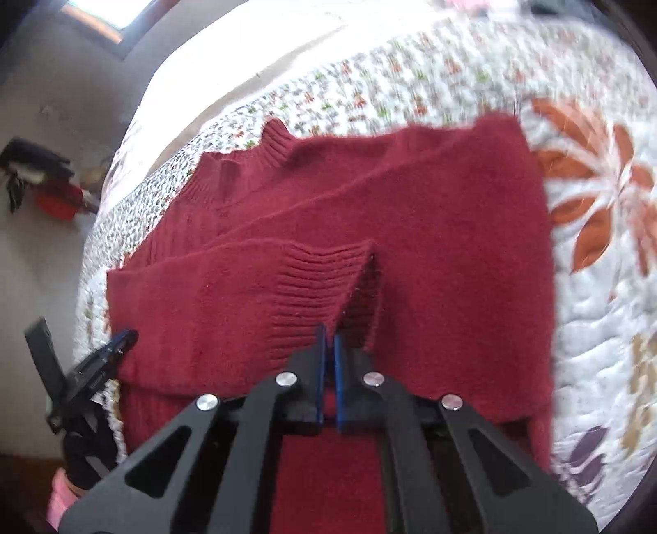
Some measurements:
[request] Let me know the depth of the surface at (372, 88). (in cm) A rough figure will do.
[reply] 20
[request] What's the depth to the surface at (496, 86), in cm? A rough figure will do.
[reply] 13
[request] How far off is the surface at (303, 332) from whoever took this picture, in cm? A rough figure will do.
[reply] 14
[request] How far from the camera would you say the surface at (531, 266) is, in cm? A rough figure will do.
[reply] 9
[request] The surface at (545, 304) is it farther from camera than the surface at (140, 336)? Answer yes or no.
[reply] No
